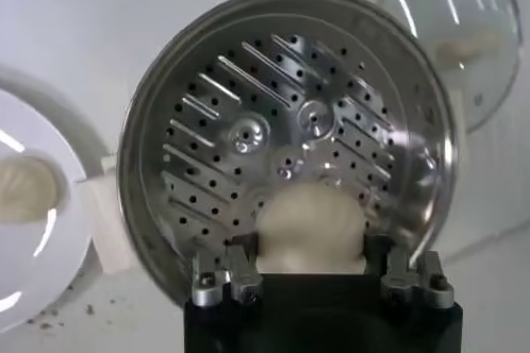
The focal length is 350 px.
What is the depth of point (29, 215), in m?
0.39
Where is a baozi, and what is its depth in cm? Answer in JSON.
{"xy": [15, 186], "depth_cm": 37.7}
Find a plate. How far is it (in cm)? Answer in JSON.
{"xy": [15, 263], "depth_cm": 43.0}
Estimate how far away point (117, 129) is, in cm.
44.2
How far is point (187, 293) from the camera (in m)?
0.29
